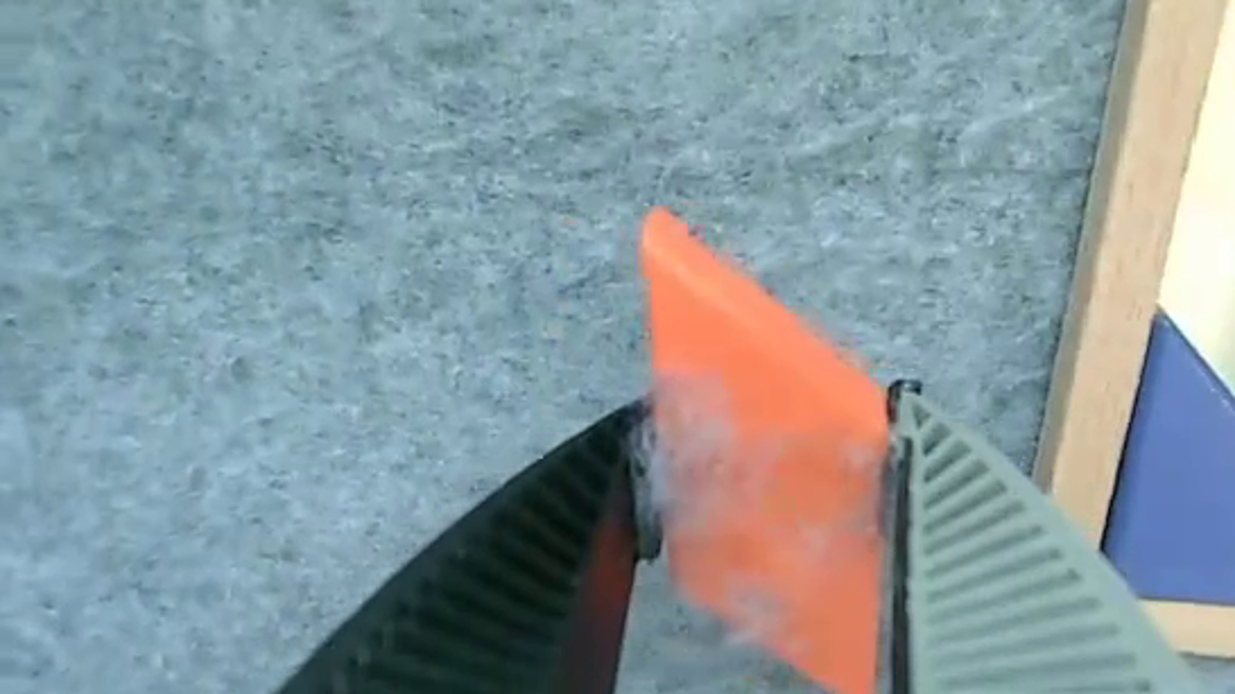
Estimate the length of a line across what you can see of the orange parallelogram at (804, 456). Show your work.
True size ~ 2.9 cm
Edge pixels: (656, 467), (886, 451)
Size in pixels = sqrt((886 - 656)**2 + (467 - 451)**2) = 231 px
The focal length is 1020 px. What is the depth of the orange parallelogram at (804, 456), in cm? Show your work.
Depth = focal length * true size / size in pixels = 1020 * 2.9 / 231 = 12.8 cm
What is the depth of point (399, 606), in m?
0.091
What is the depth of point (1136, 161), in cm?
14.0
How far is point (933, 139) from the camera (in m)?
0.150
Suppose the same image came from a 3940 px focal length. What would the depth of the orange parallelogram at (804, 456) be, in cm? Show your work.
Depth = focal length * true size / size in pixels = 3940 * 2.9 / 231 = 49.5 cm
